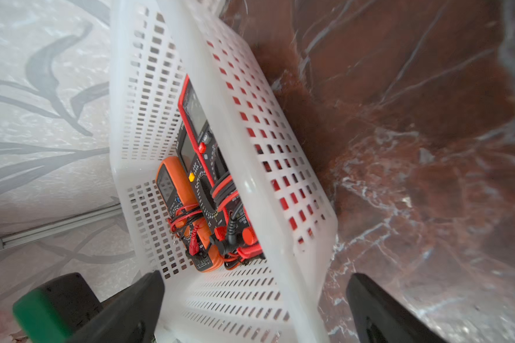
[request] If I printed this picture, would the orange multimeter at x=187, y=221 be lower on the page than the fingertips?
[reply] No.
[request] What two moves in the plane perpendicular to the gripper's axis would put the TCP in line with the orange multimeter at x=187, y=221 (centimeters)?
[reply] Left by 9.6 cm / down by 9.9 cm.
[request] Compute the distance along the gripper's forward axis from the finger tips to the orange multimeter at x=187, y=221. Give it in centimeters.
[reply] Approx. 15.5 cm.
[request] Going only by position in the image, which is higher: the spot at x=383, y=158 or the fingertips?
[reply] The spot at x=383, y=158.
